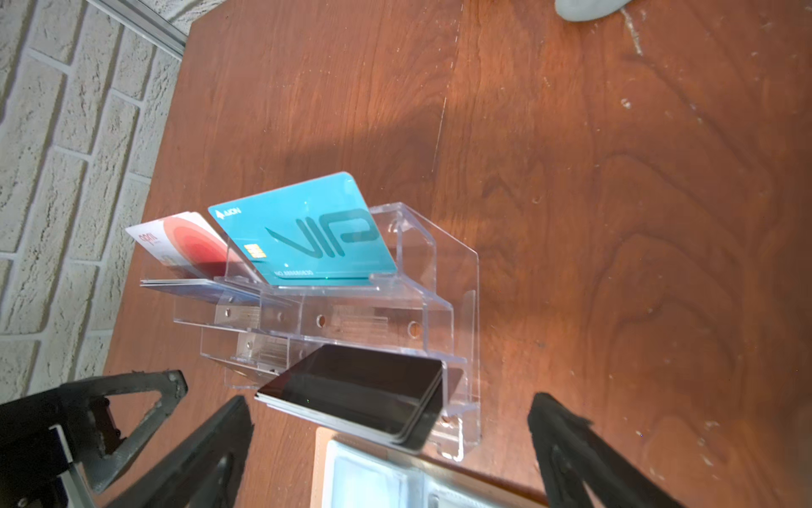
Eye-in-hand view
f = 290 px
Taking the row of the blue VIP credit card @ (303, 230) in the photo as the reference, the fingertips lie below it.
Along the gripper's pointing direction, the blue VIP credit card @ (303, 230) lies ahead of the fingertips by 47mm.
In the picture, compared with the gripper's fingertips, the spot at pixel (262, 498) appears lower.
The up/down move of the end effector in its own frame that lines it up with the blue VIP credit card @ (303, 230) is 41mm up.
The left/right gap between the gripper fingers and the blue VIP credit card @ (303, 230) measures 34mm to the left.
